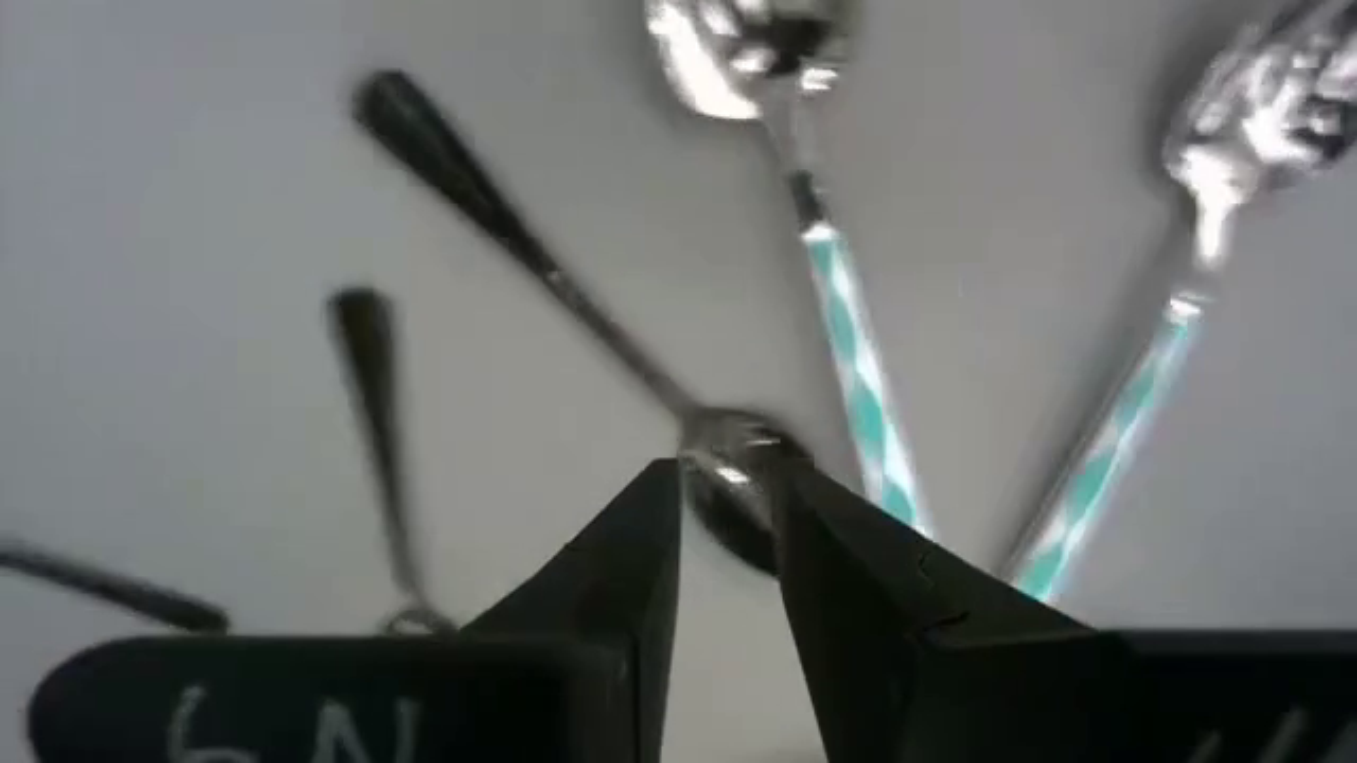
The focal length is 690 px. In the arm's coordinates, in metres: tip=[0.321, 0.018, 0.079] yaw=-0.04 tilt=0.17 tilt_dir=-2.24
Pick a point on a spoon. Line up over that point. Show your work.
Spoon: at (1264, 128)
Spot straight below the gripper: (746, 297)
Gap right in the picture ≈ 0.116 m
Gap up in the picture ≈ 0.045 m
Picture right, in the arm's axes = (cos(yaw), sin(yaw)) = (cos(-0.04), sin(-0.04)) = (0.999, -0.040)
Picture up, in the arm's axes = (-sin(yaw), cos(yaw)) = (0.040, 0.999)
Move = gap right × picture right + gap up × picture up = 0.116 × (0.999, -0.040) + 0.045 × (0.040, 0.999) = (0.118, 0.040) m
Goal = tip + move = (0.321, 0.018) + (0.118, 0.040) = (0.439, 0.058) m
Length of the move = √(0.118² + 0.040²) = 0.125 m
Lined up before moving (within 0.02 m)? 0.125 ≥ 0.02, so no
